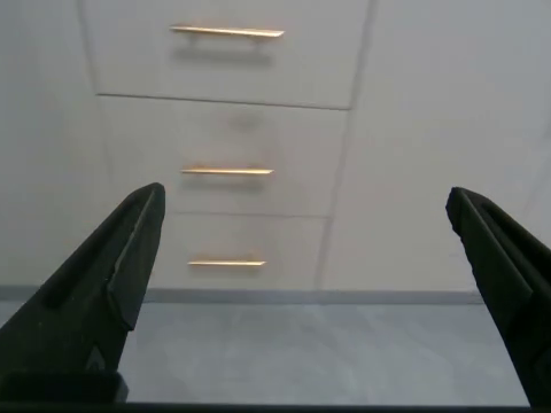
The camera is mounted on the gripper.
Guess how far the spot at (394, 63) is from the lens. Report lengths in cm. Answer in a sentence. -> That's 59 cm.
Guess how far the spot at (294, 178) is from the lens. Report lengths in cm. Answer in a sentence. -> That's 72 cm.
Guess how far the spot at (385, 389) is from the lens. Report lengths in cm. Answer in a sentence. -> That's 79 cm.
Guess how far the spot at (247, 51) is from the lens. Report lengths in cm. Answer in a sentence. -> That's 57 cm.
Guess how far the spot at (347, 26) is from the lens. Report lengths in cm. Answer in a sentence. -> That's 55 cm.
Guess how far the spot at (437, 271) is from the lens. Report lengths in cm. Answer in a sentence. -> That's 94 cm.
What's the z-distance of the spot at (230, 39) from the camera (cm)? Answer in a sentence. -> I'd say 55 cm.
